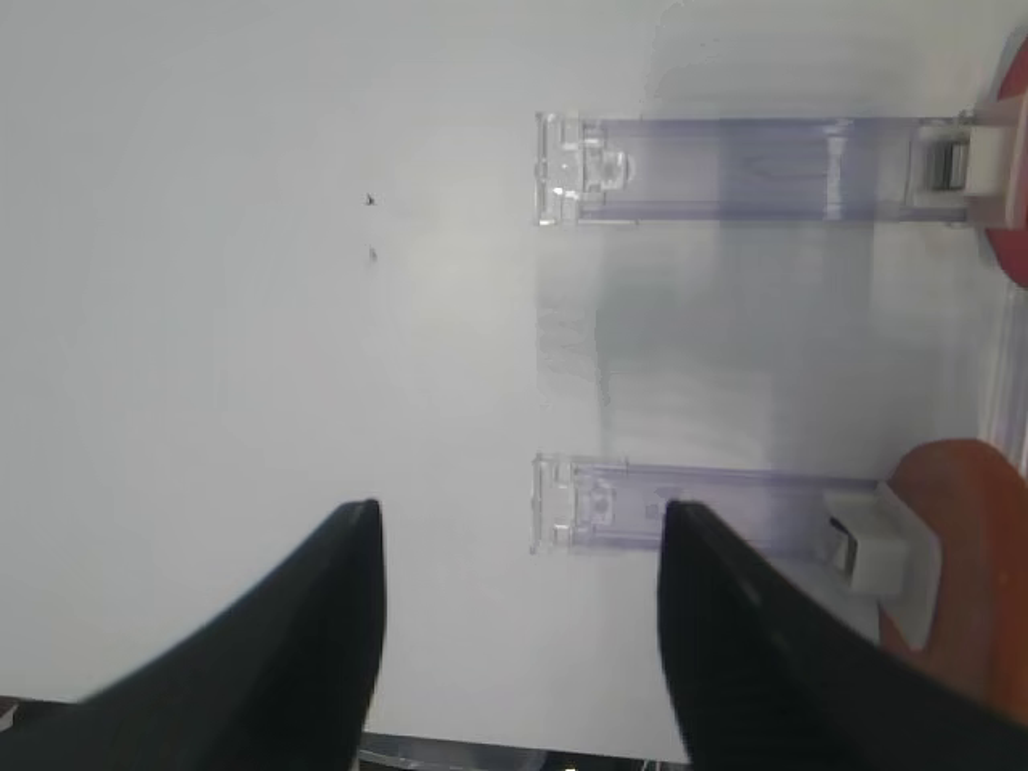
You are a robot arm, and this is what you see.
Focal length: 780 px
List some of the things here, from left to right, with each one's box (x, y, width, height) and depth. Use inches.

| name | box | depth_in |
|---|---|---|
| clear plastic tube | [532, 455, 345, 102] | 12.2 |
| clear plastic tube | [536, 98, 492, 128] | 9.1 |
| white plastic block | [822, 493, 86, 105] | 10.1 |
| orange round object | [880, 440, 148, 284] | 8.9 |
| white plastic block | [964, 125, 48, 71] | 9.0 |

